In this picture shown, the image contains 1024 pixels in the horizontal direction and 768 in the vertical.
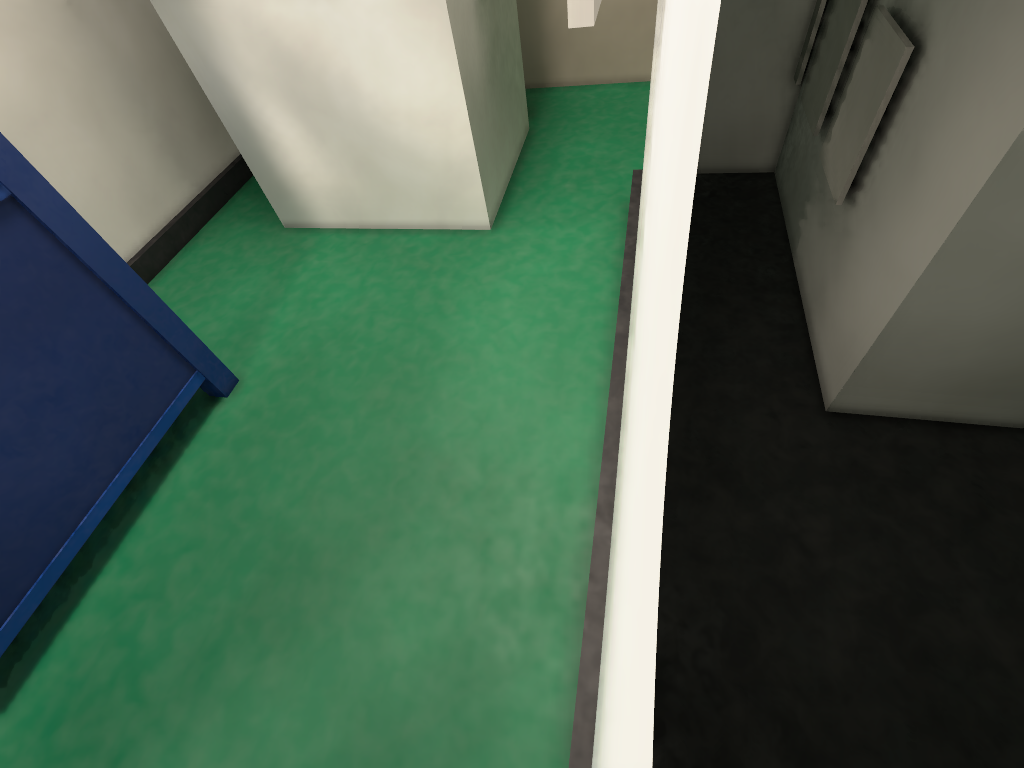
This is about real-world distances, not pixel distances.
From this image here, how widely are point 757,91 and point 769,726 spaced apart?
4.577 feet

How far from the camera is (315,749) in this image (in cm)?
76.3

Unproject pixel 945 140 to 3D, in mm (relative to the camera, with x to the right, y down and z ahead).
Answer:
(560, -315, 609)

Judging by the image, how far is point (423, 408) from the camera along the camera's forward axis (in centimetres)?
115.4

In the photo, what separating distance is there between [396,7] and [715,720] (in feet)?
5.038

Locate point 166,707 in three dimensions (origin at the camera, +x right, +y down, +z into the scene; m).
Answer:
(-0.608, 0.570, 0.829)

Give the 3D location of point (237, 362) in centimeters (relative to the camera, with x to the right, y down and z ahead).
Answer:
(-78.3, -6.1, 134.4)

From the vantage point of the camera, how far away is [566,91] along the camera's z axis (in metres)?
2.145

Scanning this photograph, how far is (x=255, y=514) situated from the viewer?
1039 millimetres

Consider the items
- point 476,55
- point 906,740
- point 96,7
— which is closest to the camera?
point 906,740

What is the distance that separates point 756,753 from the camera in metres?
0.613

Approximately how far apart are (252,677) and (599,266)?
1.254 m

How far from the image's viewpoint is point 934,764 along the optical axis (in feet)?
1.918

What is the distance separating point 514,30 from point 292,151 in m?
0.875

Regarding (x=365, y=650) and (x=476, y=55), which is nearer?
(x=365, y=650)

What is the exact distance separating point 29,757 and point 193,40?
5.390 ft

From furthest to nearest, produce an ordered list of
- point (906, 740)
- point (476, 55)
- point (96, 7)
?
point (96, 7), point (476, 55), point (906, 740)

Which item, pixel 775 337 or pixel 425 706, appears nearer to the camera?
pixel 425 706

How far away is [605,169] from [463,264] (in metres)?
0.671

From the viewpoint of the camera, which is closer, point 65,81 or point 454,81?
point 454,81

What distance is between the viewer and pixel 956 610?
67.7cm

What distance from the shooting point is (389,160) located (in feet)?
4.738

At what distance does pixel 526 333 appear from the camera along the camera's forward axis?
1261 mm
